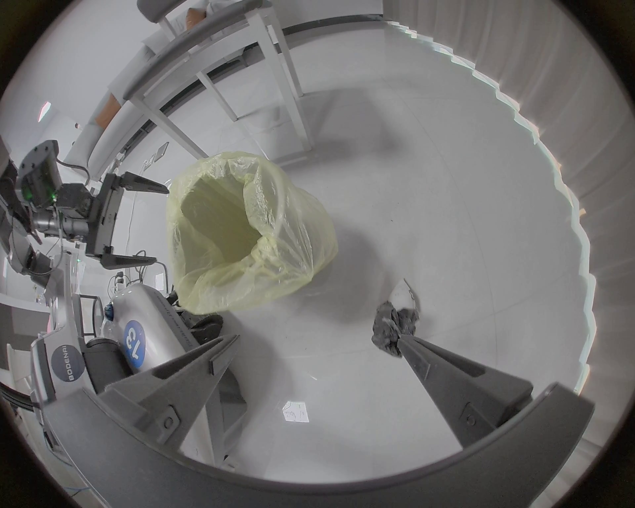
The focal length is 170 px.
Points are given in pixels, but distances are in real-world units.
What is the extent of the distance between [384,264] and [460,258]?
0.202 meters

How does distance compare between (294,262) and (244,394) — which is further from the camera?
(244,394)

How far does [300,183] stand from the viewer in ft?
1.610

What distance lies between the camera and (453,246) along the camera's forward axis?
0.362 meters

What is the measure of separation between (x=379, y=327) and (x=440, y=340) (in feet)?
0.777

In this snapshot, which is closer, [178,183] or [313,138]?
[178,183]

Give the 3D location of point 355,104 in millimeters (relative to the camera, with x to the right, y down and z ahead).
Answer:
(145, -570, 517)

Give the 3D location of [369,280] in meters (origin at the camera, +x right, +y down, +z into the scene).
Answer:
(0.126, 0.064, 0.396)

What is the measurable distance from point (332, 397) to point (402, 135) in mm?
787

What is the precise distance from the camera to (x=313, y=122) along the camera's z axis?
534 mm

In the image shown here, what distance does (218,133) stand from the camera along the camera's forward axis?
0.661 metres

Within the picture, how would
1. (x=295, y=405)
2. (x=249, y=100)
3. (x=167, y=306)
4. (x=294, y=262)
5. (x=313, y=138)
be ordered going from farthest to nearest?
(x=249, y=100), (x=313, y=138), (x=295, y=405), (x=167, y=306), (x=294, y=262)

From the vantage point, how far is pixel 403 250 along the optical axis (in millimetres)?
391

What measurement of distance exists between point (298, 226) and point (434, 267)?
0.353 meters

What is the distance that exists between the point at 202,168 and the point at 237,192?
8.5 cm

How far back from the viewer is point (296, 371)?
15.27 inches

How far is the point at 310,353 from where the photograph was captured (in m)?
0.390

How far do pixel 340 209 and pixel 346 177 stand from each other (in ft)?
0.337

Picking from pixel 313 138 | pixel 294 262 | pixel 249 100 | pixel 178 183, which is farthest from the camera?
pixel 249 100

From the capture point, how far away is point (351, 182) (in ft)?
1.490

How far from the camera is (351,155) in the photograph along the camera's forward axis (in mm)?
471

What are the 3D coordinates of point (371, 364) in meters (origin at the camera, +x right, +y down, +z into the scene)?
(0.129, 0.264, 0.355)

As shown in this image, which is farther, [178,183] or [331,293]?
[331,293]
